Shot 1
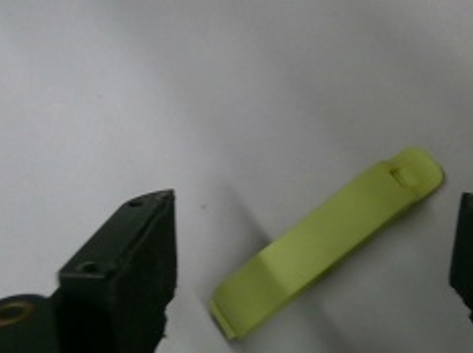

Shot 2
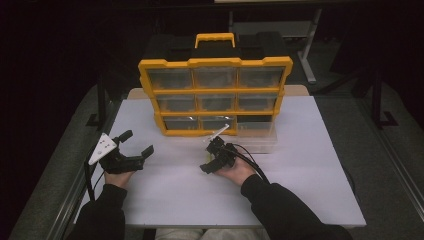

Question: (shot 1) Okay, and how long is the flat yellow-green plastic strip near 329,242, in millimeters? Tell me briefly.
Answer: Around 70 millimetres long.

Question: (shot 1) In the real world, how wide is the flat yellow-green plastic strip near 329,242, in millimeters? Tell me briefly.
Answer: My estimate is 14 millimetres.

